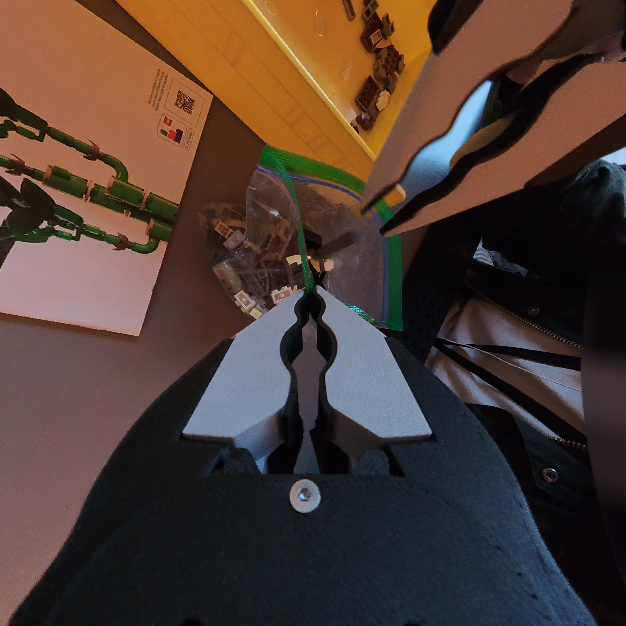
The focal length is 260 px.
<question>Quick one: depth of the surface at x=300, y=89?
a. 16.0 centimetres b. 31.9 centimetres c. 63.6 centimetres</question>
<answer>a</answer>
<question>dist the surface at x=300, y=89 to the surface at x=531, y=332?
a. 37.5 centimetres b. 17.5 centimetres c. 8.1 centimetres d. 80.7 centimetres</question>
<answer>a</answer>
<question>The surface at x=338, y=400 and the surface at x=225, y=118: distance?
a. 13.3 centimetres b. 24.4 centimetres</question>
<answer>b</answer>
